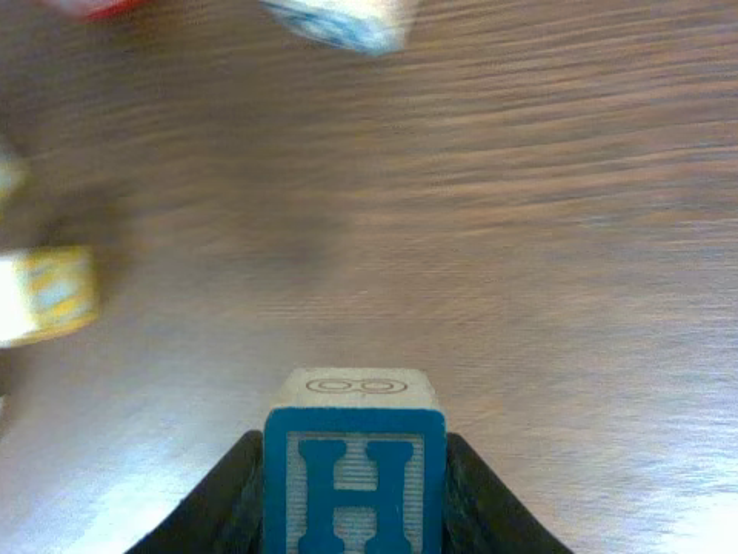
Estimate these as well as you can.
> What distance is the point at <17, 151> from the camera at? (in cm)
19.5 centimeters
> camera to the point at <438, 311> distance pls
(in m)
0.163 meters
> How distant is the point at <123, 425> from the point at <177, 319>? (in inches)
2.1 inches
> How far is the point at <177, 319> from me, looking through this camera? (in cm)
18.6 centimeters
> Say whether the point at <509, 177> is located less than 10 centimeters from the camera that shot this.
nope
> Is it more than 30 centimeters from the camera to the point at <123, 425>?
nope
